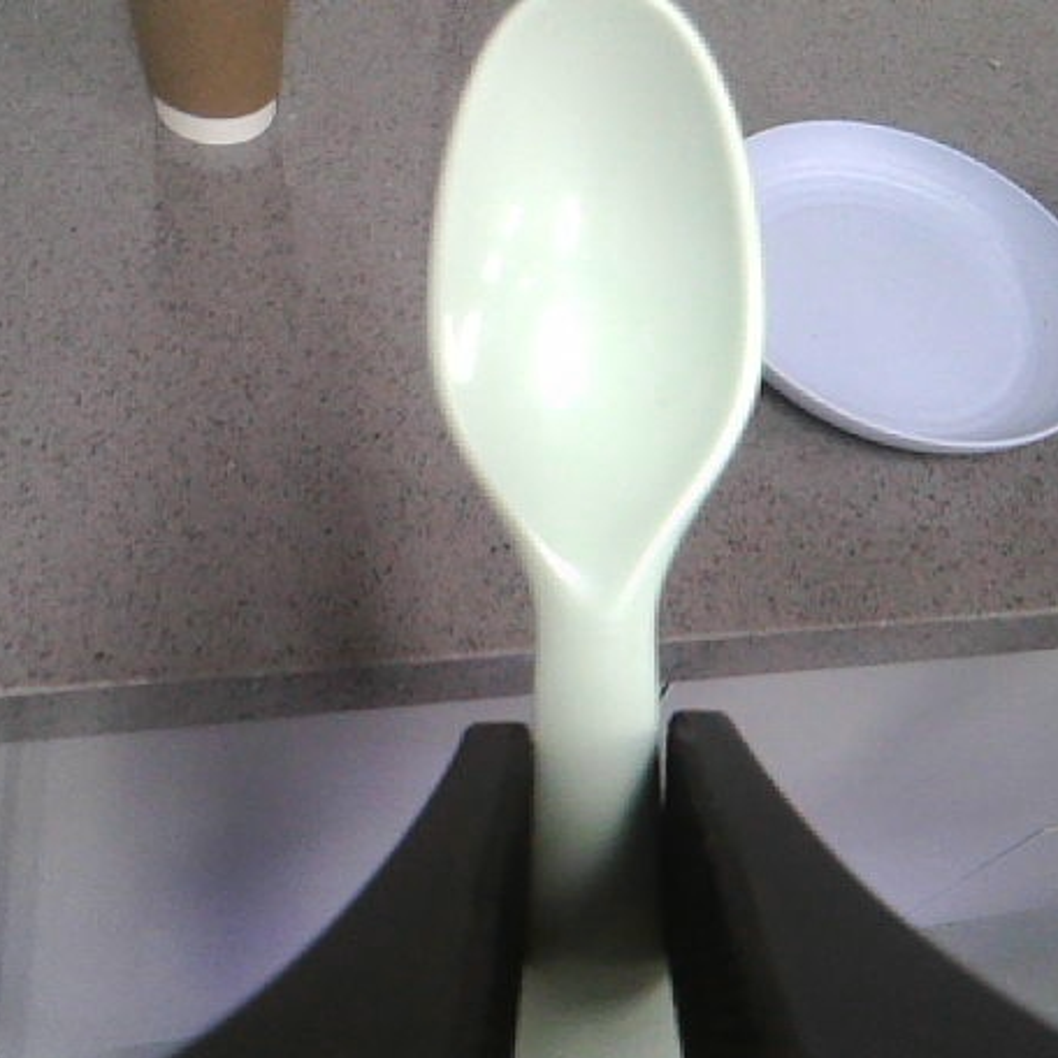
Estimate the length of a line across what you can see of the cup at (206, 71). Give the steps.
Real size ~ 6.3 cm
Edges: (145, 71), (281, 71)
Size in the image = 281 - 145 = 136 px
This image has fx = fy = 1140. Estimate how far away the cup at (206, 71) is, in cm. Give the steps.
Distance = focal length * real size / size in the image = 1140 * 6.3 / 136 = 52.8 cm
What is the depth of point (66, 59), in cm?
58.9
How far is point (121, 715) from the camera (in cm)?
42.7
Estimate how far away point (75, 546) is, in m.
0.44
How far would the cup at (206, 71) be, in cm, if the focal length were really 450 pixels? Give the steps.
Distance = focal length * real size / size in the image = 450 * 6.3 / 136 = 20.8 cm
